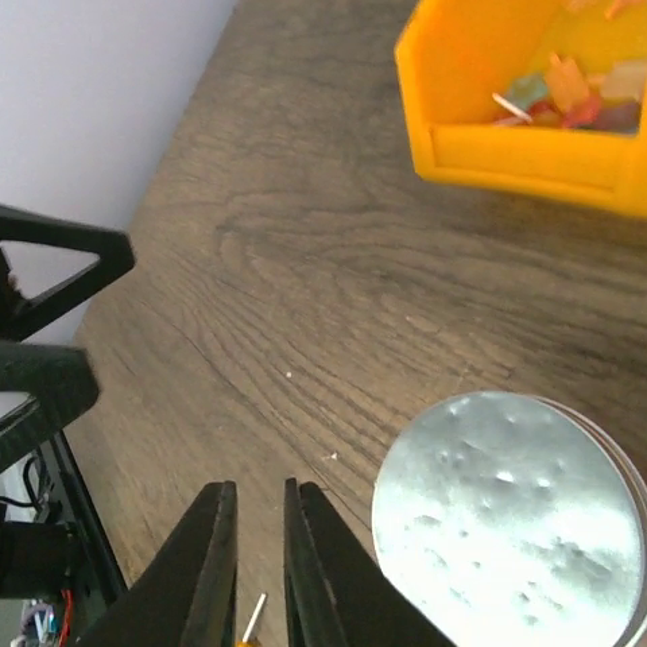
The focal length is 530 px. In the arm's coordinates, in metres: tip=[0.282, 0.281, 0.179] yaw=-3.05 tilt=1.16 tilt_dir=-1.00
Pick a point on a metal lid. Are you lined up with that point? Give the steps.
Metal lid: pixel (515, 518)
Going straight down, the gripper lands at: (504, 556)
Gap right in the picture ~ 0.006 m
Gap up in the picture ~ 0.010 m
Picture right, in the arm's axes = (cos(yaw), sin(yaw)) = (cos(-3.05), sin(-3.05)) = (-0.996, -0.091)
Picture up, in the arm's axes = (-sin(yaw), cos(yaw)) = (0.091, -0.996)
Move = gap right * picture right + gap up * picture up = 0.006 * (-0.996, -0.091) + 0.010 * (0.091, -0.996) = (-0.005, -0.011) m
New position = tip + move = (0.282, 0.281) + (-0.005, -0.011) = (0.277, 0.270) m
Distance to move = sqrt((-0.005)**2 + (-0.011)**2) = 0.012 m
Lined up (within 0.02 m)? 0.012 < 0.02, so yes
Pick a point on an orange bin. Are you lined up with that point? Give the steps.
Orange bin: pixel (461, 53)
Going straight down, the gripper lands at: (504, 556)
Gap right in the picture ~ 0.026 m (as if seen from straight overhead; perspective puts the point's pixel left of the landing spot)
Gap up in the picture ~ 0.226 m
Picture right, in the arm's axes = (cos(yaw), sin(yaw)) = (cos(-3.05), sin(-3.05)) = (-0.996, -0.091)
Picture up, in the arm's axes = (-sin(yaw), cos(yaw)) = (0.091, -0.996)
Move = gap right * picture right + gap up * picture up = 0.026 * (-0.996, -0.091) + 0.226 * (0.091, -0.996) = (-0.005, -0.227) m
New position = tip + move = (0.282, 0.281) + (-0.005, -0.227) = (0.277, 0.054) m
Distance to move = sqrt((-0.005)**2 + (-0.227)**2) = 0.227 m
Lined up (within 0.02 m)? 0.227 >= 0.02, so no
